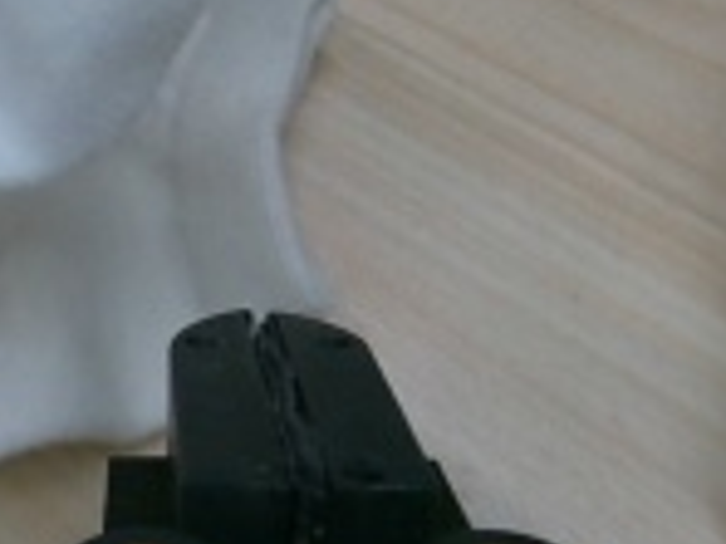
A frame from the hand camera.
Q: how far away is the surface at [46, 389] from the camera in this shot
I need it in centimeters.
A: 13.0 cm.
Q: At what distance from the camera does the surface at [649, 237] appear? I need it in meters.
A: 0.158 m.
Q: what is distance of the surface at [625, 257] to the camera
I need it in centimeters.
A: 15.6 cm.
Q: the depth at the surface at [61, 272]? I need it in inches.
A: 5.6 in.
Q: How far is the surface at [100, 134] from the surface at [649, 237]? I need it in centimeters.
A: 8.7 cm.
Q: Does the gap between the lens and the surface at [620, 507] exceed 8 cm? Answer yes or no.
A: Yes.
